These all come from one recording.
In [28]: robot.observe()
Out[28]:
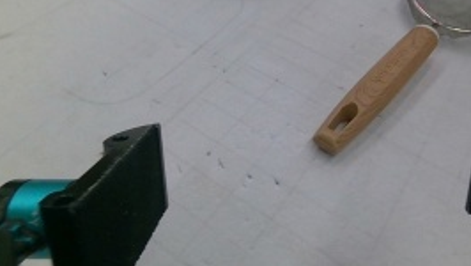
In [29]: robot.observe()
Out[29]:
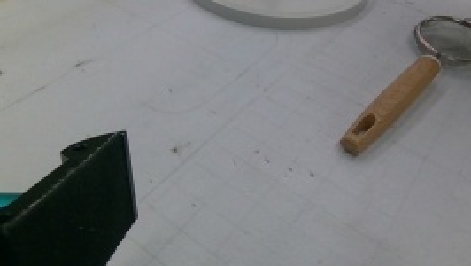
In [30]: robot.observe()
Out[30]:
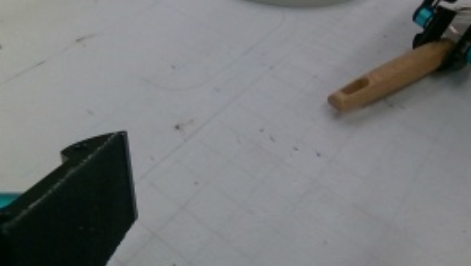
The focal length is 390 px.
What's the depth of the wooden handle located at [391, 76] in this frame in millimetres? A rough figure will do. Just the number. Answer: 262
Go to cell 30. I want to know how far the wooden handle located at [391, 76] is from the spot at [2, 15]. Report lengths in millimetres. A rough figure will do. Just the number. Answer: 304
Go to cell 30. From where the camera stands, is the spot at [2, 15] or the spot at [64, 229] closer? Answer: spot at [64, 229]
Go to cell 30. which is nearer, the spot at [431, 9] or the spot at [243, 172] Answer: spot at [243, 172]
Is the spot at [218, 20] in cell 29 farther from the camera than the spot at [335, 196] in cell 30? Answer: yes
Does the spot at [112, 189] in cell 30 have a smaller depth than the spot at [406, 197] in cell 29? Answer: yes
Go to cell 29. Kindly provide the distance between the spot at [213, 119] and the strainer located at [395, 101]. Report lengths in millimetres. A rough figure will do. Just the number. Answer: 133
